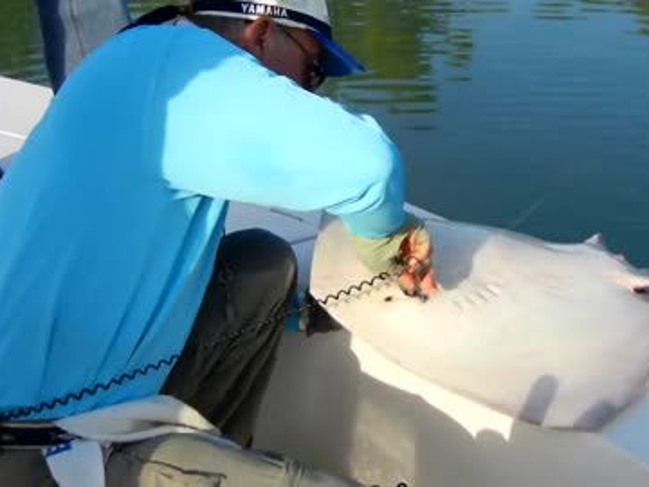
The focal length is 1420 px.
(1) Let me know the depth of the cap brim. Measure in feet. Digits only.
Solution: 7.9
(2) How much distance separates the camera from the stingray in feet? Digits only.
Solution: 8.0
